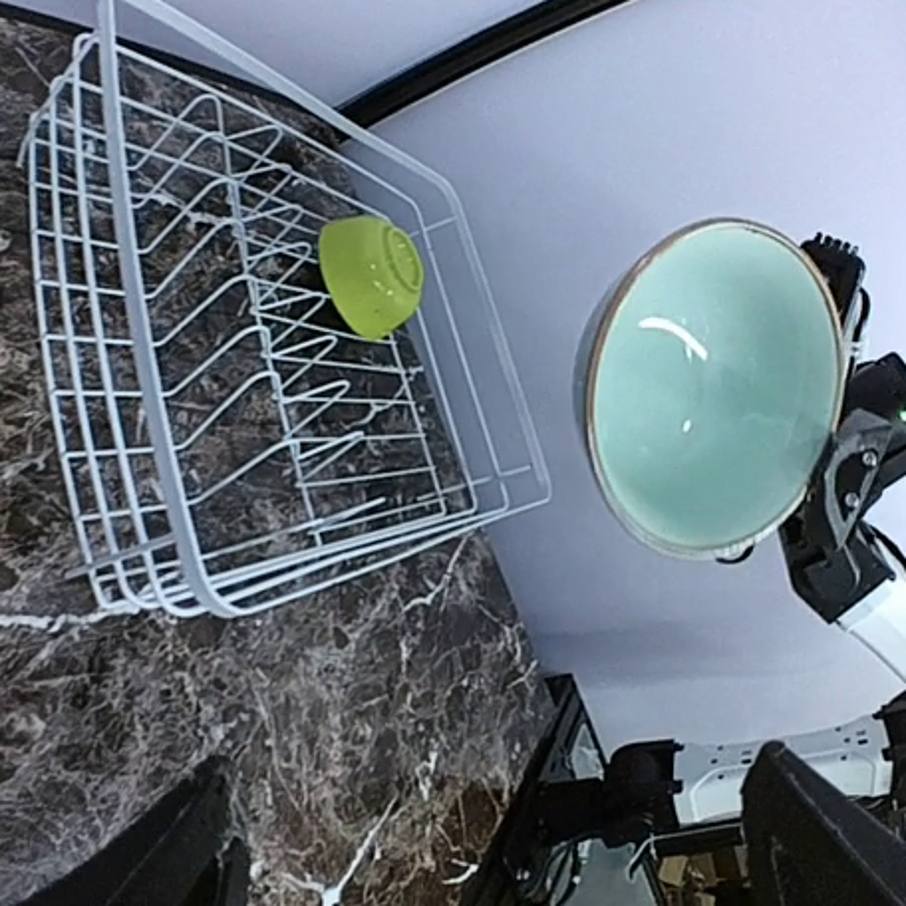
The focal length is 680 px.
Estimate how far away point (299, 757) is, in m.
0.371
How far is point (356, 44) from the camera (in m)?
0.606
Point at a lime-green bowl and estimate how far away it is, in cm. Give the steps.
Pixel: (372, 269)
Edge pixels: (348, 219), (398, 327)
Size in the image = √((398 − 348)² + (327 − 219)²) = 119 px
Actual size ≈ 10.1 cm
Depth = focal length × actual size ÷ size in the image = 680 × 10.1 ÷ 119 = 57.7 cm
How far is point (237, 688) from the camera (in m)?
0.351
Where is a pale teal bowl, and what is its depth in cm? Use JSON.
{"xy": [718, 360], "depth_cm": 24.4}
